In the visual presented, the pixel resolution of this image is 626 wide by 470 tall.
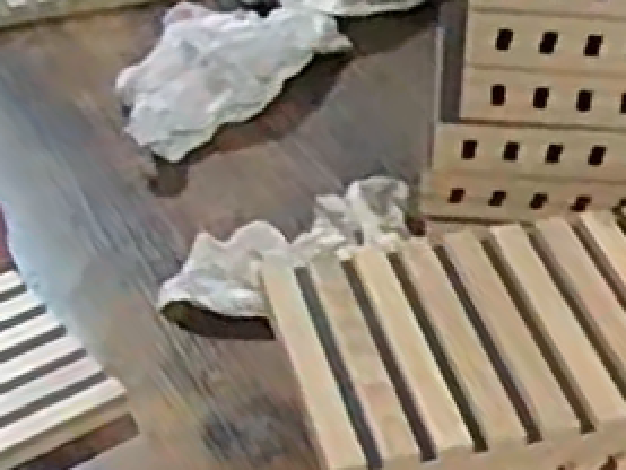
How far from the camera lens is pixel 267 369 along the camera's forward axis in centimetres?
107.1

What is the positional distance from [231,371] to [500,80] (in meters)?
0.302

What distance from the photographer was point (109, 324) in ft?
3.536

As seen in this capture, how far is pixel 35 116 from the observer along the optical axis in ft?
4.196

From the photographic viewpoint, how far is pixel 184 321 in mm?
1088

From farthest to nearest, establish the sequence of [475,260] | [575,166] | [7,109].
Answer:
[7,109], [575,166], [475,260]

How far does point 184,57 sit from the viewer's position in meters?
1.309

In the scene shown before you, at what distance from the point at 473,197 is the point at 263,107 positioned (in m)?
0.321

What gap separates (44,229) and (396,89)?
41.2 centimetres

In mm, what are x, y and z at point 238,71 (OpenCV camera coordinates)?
(-72, -158, 1330)

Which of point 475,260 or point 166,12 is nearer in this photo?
point 475,260

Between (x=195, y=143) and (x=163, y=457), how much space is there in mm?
416

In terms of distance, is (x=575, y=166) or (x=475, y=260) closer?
(x=475, y=260)

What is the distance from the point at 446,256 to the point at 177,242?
0.301m

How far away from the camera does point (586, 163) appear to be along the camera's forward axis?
1.040m

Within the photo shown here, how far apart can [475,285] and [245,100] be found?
0.448m

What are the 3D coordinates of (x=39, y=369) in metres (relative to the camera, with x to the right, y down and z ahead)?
(-0.203, 0.100, 1.011)

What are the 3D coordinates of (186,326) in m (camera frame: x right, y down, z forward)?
(-0.101, 0.073, 1.086)

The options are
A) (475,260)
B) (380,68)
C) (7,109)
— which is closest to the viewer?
(475,260)

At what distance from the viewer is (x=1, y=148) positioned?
126.8 centimetres

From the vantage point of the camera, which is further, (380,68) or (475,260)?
(380,68)

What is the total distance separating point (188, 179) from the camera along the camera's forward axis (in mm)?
1301

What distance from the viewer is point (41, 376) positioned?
1.004 m
